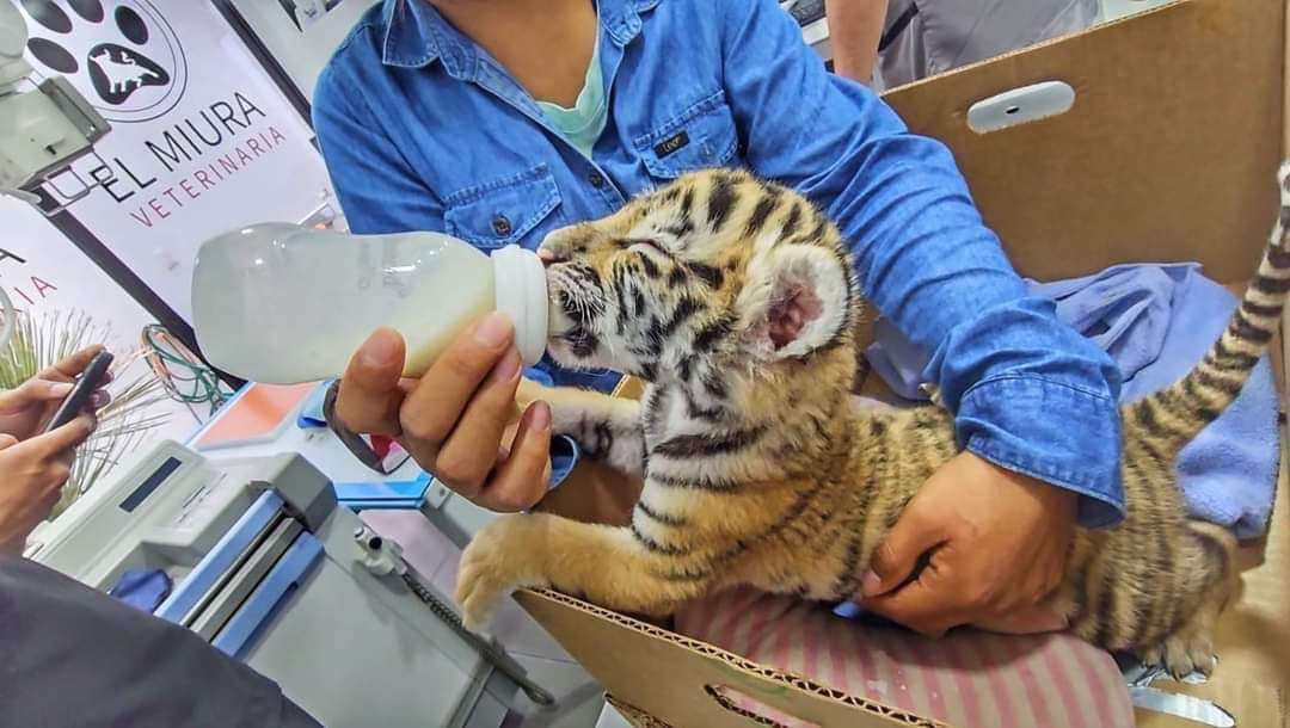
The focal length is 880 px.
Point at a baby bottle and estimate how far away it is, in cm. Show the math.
Position in the image: (352, 297)
Edge pixels: (192, 306), (546, 290)
Apparent size = √((546 - 192)² + (306 - 290)²) = 354 px
Real size ≈ 17.9 cm
Distance = focal length × real size / apparent size = 880 × 17.9 / 354 = 44.5 cm
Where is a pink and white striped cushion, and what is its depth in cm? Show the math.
Position in the image: (920, 662)
Edge pixels: (676, 619), (1129, 705)
Apparent size = √((1129 - 676)² + (705 - 619)²) = 461 px
Real size ≈ 27.4 cm
Distance = focal length × real size / apparent size = 880 × 27.4 / 461 = 52.3 cm
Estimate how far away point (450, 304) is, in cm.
42.4
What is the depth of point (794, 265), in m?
0.414
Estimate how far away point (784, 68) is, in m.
0.609
